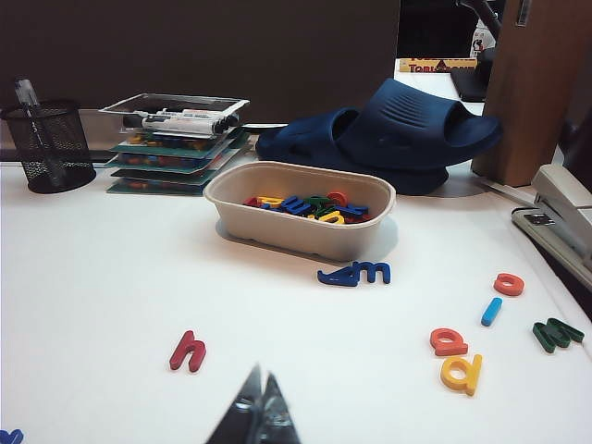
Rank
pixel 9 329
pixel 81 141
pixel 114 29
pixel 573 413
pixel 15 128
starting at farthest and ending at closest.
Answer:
pixel 114 29
pixel 81 141
pixel 15 128
pixel 9 329
pixel 573 413

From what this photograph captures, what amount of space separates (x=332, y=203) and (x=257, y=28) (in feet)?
1.11

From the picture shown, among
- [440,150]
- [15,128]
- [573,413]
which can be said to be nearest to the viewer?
[573,413]

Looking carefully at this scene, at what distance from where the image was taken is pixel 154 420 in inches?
10.12

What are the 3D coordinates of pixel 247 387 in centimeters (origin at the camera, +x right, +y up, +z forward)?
(-3.5, -10.9, 27.6)

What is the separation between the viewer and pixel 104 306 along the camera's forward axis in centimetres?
35.0

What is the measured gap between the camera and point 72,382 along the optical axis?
0.928 ft

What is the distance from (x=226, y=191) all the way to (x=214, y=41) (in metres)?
0.32

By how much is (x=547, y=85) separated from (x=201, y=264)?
1.371 ft

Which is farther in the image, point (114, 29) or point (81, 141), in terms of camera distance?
point (114, 29)

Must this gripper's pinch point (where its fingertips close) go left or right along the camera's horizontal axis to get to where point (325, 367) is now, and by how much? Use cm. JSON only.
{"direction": "right", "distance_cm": 2.5}

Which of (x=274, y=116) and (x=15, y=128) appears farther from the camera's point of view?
(x=274, y=116)

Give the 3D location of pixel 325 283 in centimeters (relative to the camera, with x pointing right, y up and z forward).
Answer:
(2.1, -5.5, 36.8)

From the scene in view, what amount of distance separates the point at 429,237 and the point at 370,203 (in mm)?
69

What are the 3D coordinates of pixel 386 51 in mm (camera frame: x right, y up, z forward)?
(129, 257, 641)

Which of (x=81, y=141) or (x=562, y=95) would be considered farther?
(x=81, y=141)

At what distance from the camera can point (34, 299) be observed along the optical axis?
0.36m

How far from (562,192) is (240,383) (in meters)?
0.32

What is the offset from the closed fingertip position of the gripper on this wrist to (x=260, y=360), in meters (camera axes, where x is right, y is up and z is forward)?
(-0.020, -0.061, 0.200)

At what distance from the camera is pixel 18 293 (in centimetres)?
36.7

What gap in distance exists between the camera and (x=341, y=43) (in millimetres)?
638

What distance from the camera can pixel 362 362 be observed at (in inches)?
11.53

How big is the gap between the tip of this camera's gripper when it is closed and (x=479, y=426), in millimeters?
209

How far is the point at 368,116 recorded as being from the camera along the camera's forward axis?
0.50 m

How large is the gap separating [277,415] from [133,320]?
11.27 inches

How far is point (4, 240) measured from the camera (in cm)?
44.4

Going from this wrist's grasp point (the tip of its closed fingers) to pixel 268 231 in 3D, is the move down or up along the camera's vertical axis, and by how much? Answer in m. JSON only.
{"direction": "up", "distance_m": 0.027}
